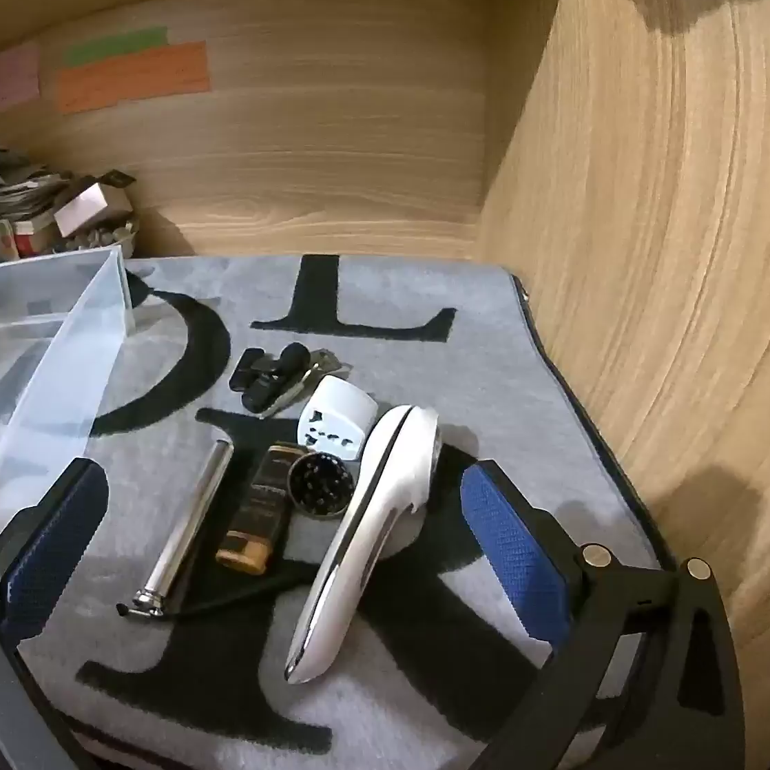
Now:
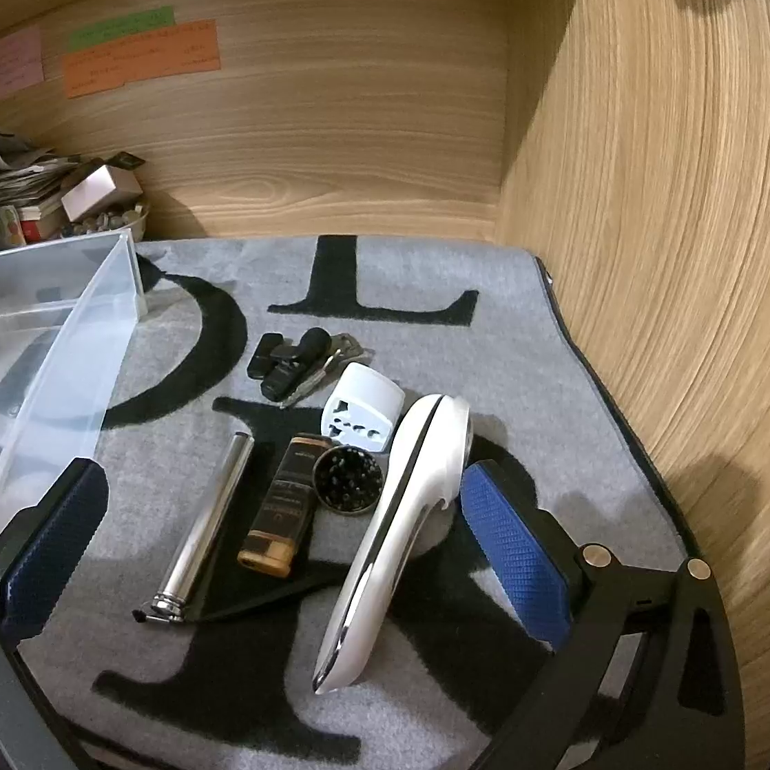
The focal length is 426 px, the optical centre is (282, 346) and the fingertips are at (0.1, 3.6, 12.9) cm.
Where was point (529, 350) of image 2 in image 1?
[501, 363]
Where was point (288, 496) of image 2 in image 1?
[264, 499]
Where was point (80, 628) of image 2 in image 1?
[66, 620]
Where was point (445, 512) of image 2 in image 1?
[414, 515]
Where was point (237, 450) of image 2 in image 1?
[217, 457]
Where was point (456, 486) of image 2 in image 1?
[425, 491]
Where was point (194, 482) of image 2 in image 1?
[176, 485]
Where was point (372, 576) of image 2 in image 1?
[340, 574]
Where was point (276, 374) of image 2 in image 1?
[256, 386]
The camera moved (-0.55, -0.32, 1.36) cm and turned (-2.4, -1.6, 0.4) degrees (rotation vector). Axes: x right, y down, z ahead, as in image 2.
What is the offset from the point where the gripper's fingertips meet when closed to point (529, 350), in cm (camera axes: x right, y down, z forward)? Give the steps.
Match in image 1: (501, 363)
Lens distortion: too large to triangulate
Depth ≈ 27.7 cm
Right of the camera ≈ 18.2 cm
Down from the camera ≈ 0.3 cm
Offset = (right, down, depth) − fingertips = (18.2, 0.3, 27.7) − (0.1, 3.6, 12.9) = (18.1, -3.3, 14.8) cm
Between the fingers? no
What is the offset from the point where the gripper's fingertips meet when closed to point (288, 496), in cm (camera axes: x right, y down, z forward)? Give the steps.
Match in image 1: (264, 499)
Lens distortion: small
Corrected for the turn = (264, 499) rotated by (2.4, 1.6, -0.4) degrees = (277, 479)
Shift in y = 479 − 496 = -17 px
Pixels from centre = 479 − 346 = 133 px
Depth = (focal length × move down − pixels from centre × move ahead) ÷ shift = (426 × (-0.32) − 133 × 1.36) ÷ (-17) = (-136.32 − 180.88) ÷ (-17) = -317.2 ÷ (-17) = 18.7 cm
Right of the camera ≈ 0.3 cm
Down from the camera ≈ 6.8 cm
Offset = (right, down, depth) − fingertips = (0.3, 6.8, 18.7) − (0.1, 3.6, 12.9) = (0.2, 3.2, 5.8) cm
Between the fingers? no
